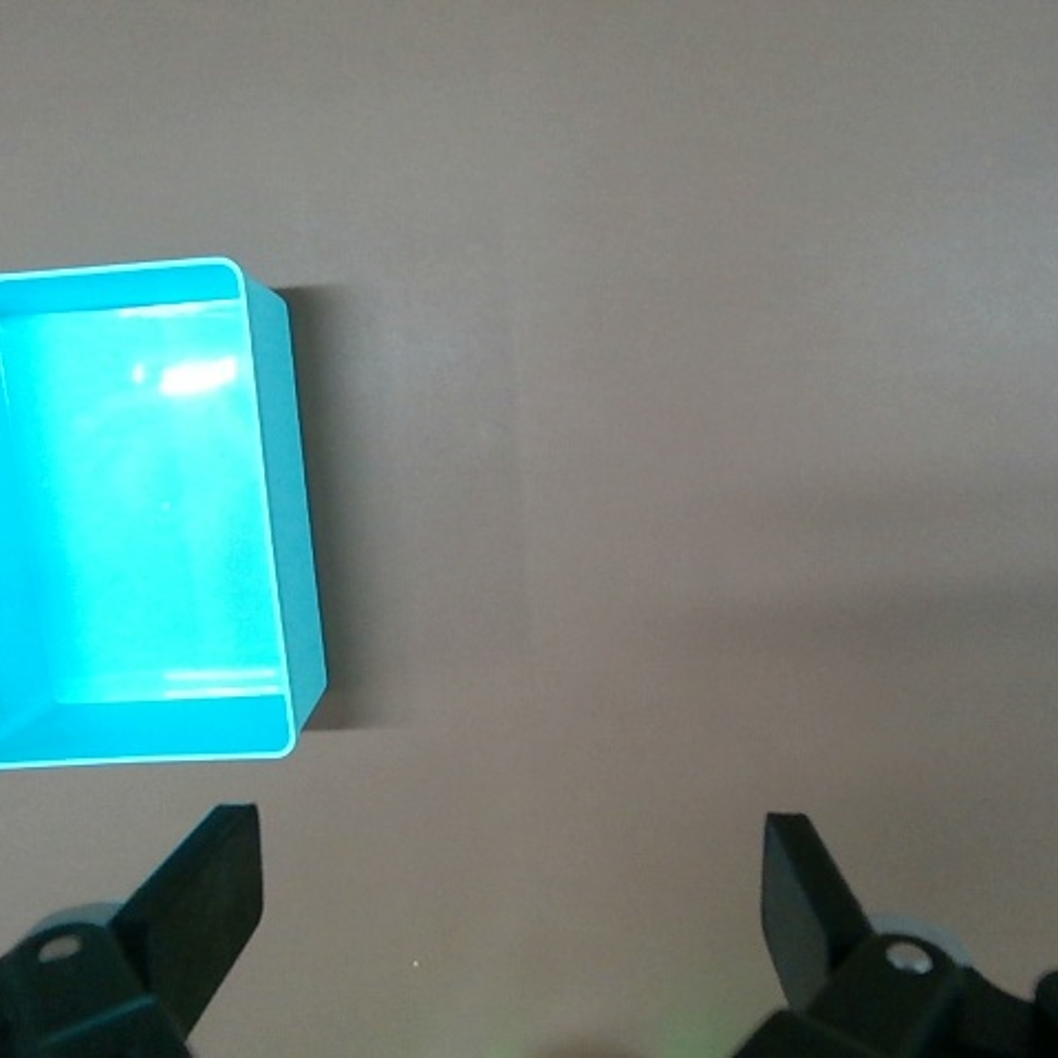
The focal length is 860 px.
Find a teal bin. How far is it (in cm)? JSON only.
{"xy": [98, 424], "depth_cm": 63.5}
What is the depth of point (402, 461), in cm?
63.1
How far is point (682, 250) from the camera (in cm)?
60.1
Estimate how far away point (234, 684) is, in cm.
66.3
